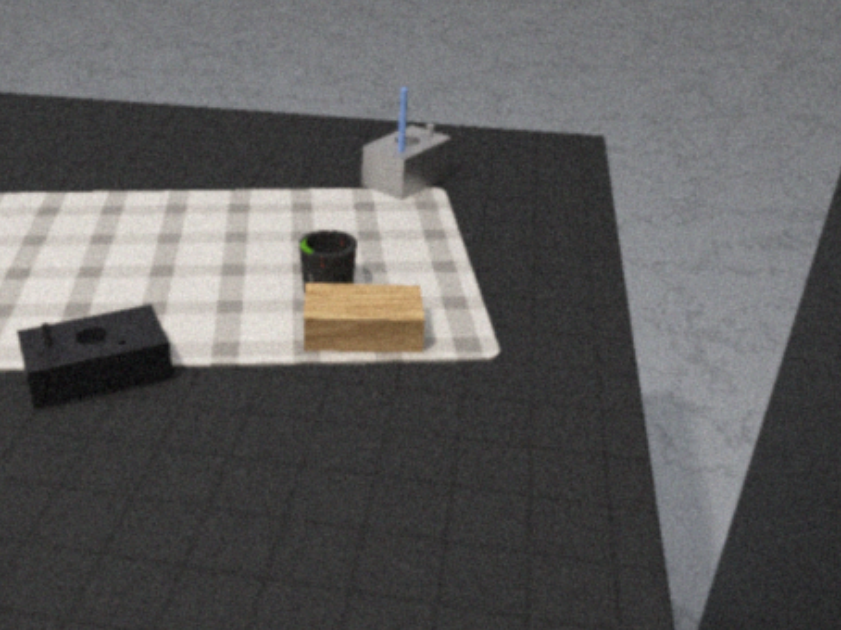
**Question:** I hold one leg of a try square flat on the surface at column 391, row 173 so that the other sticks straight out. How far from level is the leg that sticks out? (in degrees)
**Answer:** Approx. 0 deg

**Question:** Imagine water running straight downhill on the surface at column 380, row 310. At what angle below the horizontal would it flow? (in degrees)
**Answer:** Approx. 2 deg

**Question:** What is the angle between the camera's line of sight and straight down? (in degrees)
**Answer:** Approx. 58 deg

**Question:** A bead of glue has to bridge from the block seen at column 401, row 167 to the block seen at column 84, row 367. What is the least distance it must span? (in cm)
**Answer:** Approx. 25.1 cm

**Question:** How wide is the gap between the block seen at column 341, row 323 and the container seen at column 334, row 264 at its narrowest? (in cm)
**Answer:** Approx. 1.5 cm

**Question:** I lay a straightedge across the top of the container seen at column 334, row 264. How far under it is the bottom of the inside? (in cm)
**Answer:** Approx. 2.6 cm

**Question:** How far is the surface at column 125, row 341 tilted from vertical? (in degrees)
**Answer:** Approx. 88 deg

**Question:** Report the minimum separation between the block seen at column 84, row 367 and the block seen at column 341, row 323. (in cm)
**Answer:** Approx. 7.7 cm

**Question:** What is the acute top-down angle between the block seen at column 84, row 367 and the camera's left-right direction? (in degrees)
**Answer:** Approx. 27 deg

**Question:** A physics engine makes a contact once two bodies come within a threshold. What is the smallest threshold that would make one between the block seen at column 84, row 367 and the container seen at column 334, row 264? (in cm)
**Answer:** Approx. 10.0 cm

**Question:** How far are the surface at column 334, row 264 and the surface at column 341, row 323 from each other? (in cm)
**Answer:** Approx. 5.5 cm

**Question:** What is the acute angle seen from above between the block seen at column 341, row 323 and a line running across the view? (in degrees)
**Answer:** Approx. 4 deg

